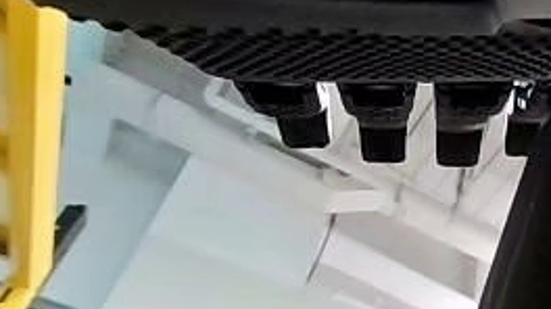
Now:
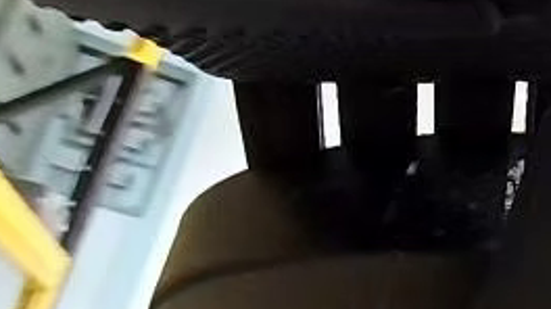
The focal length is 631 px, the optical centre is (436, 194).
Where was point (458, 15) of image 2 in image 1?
on the gripper
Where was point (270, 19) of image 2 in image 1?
on the gripper
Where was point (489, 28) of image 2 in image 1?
on the gripper
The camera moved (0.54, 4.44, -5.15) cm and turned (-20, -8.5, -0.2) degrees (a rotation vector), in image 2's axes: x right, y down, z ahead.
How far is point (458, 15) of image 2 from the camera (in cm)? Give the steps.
Match in image 1: it moves with the camera, so can't triangulate
Depth ~ 7.1 cm
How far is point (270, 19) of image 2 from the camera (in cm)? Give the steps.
Match in image 1: it moves with the camera, so can't triangulate
Depth ~ 7.0 cm
